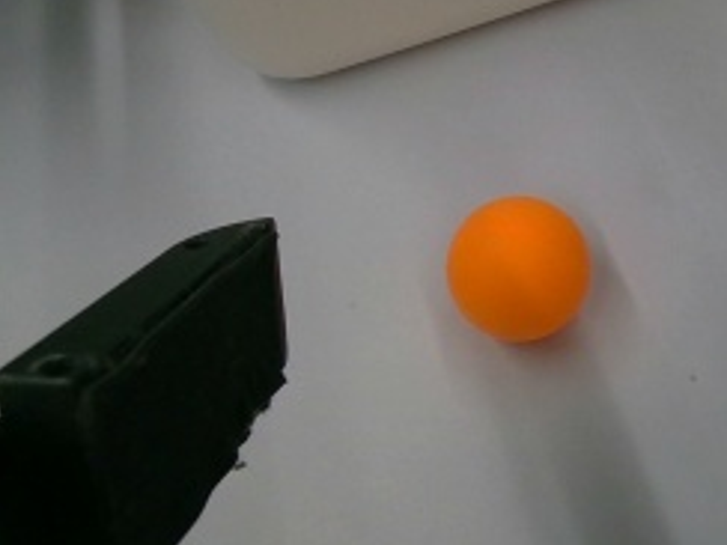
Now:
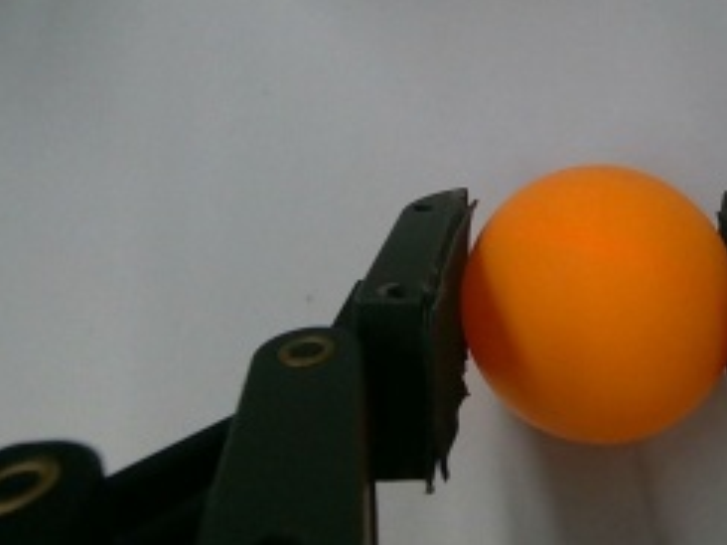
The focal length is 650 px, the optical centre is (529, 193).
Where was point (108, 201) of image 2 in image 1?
hidden
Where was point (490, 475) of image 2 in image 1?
[484, 388]
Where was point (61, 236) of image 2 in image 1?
hidden
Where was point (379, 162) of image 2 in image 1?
[385, 218]
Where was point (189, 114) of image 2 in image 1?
[248, 205]
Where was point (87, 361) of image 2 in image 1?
hidden
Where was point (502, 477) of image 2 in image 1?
[492, 388]
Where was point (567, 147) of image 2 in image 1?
[503, 193]
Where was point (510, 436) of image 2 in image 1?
[493, 364]
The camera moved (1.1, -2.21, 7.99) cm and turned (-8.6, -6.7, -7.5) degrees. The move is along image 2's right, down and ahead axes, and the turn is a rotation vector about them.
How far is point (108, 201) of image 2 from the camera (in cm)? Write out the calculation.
In image 1: hidden, so can't triangulate
Estimated depth ≈ 14.2 cm
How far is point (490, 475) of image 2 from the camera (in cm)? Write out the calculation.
In image 1: (484, 388)
Lens distortion: small
With the camera's turn undone = (484, 388) rotated by (8.6, 6.7, 7.5) degrees = (542, 283)
Parallax in y = 283 − 475 = -192 px
Pixels from centre = 283 − 193 = 90 px
Depth = (focal length × move down − pixels from centre × move ahead) ÷ parallax = (650 × (-2.21) − 90 × 7.99) ÷ (-192) = (-1436.5 − 719.1) ÷ (-192) = -2155.6 ÷ (-192) = 11.2 cm
